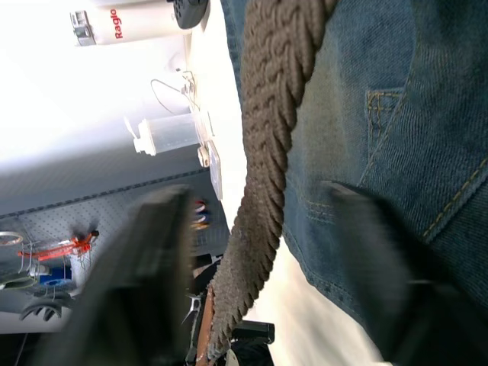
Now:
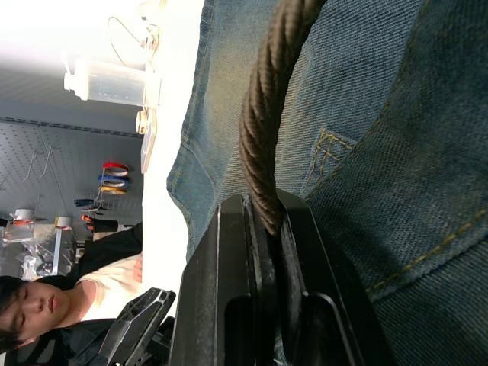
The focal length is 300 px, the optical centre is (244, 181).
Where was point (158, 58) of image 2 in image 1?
[199, 96]
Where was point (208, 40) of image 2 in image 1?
[239, 64]
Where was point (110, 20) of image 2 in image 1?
[152, 82]
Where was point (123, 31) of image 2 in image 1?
[164, 87]
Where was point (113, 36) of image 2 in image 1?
[158, 95]
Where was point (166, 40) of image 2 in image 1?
[201, 79]
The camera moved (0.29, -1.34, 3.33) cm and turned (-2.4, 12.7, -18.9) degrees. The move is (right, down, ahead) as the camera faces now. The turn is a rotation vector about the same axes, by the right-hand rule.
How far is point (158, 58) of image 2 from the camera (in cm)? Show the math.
In image 1: (199, 96)
Lens distortion: small
With the camera's turn undone = (199, 96) rotated by (2.4, -12.7, 18.9) degrees = (163, 56)
Disparity in x = 163 − 158 = 5 px, too small to triangulate
Depth ≈ 63.9 cm
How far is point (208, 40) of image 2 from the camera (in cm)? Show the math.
In image 1: (239, 64)
Lens distortion: small
With the camera's turn undone = (239, 64) rotated by (2.4, -12.7, 18.9) degrees = (214, 41)
Disparity in x = 214 − 208 = 6 px, too small to triangulate
Depth ≈ 28.5 cm
